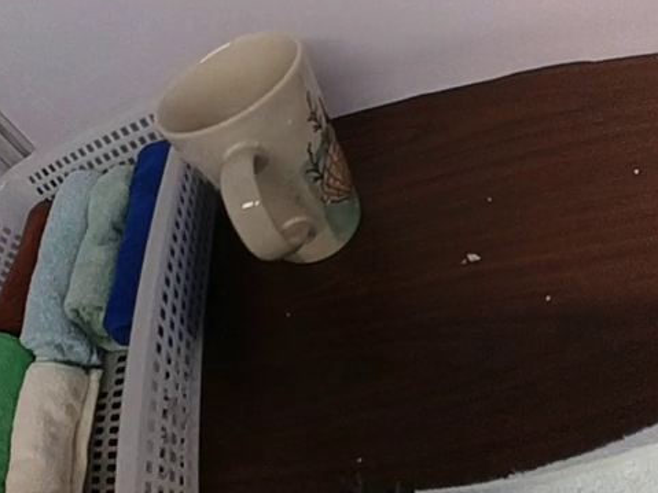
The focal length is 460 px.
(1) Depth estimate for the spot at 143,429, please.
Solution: 178 millimeters
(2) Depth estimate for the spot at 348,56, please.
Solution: 359 millimeters
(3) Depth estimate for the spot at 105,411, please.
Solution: 309 millimeters
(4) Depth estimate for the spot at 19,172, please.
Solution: 382 millimeters
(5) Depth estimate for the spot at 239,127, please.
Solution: 216 millimeters
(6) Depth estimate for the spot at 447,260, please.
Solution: 289 millimeters
